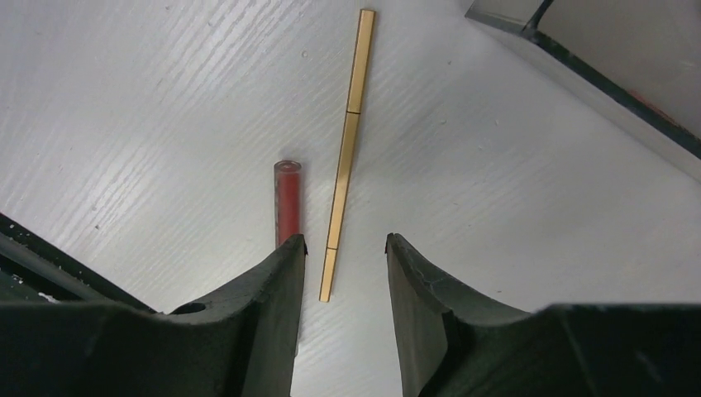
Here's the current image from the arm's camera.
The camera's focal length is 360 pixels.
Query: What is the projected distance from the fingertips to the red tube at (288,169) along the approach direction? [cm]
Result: 3.7
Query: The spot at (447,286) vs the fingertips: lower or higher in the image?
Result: lower
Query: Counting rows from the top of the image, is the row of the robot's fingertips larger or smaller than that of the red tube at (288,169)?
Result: larger
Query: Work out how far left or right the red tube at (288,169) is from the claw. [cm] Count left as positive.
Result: +2.7
